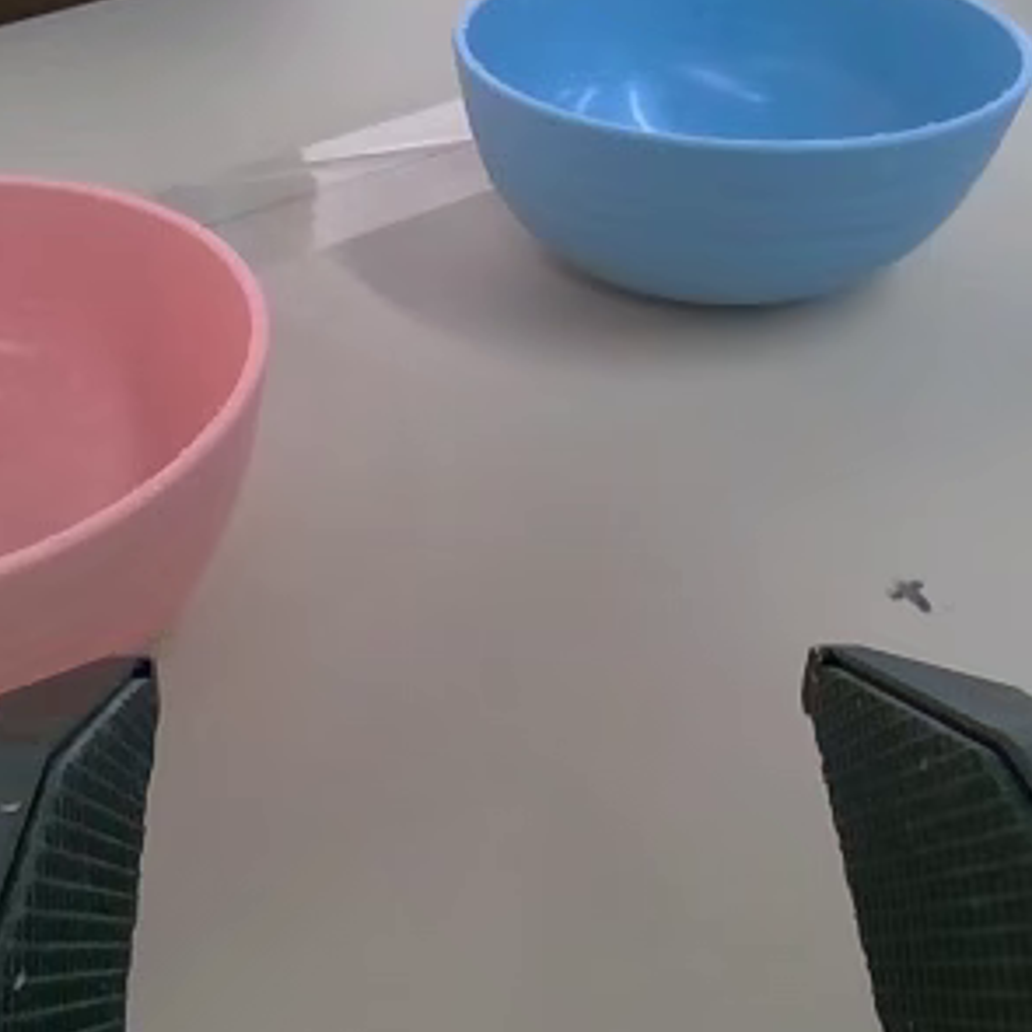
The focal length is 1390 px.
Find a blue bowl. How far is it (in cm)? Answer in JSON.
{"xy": [673, 169], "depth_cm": 28.8}
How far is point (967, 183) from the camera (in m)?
0.299
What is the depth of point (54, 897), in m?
0.073
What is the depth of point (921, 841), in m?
0.087
